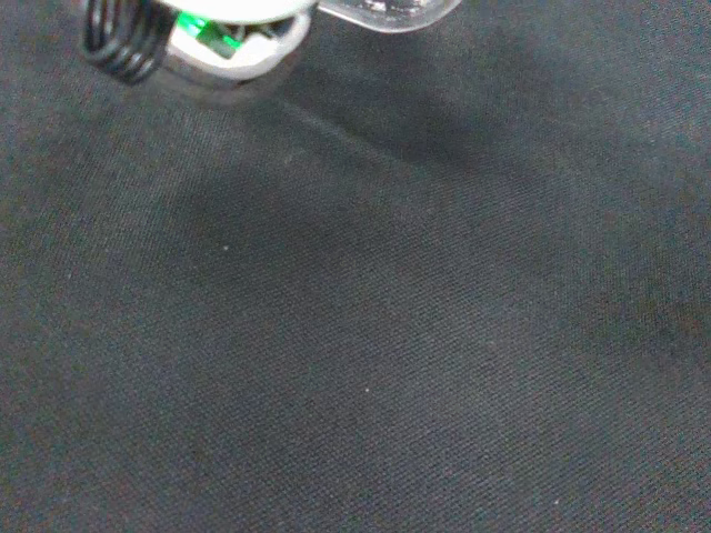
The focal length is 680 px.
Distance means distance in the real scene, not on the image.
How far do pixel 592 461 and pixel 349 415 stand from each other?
0.05 meters

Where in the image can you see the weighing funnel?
[389,10]

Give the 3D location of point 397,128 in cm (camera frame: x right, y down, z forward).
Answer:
(0.9, -3.2, 15.6)

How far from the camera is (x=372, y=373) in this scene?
0.13 meters

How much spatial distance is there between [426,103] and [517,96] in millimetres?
24

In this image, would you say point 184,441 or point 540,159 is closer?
point 184,441

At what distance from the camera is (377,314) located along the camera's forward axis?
0.14 metres

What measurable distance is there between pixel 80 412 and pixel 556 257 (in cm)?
9.9

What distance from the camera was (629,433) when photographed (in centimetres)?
13.1

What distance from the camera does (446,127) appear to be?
6.25 inches

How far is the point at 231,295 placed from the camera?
0.13 metres

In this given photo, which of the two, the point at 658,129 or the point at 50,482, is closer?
the point at 50,482

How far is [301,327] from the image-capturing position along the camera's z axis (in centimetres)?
13.1

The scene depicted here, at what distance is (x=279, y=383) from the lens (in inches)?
4.94

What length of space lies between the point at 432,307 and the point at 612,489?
47mm

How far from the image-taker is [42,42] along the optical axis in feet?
0.49

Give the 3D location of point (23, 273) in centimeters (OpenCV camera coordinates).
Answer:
(-6.2, 0.1, 12.6)
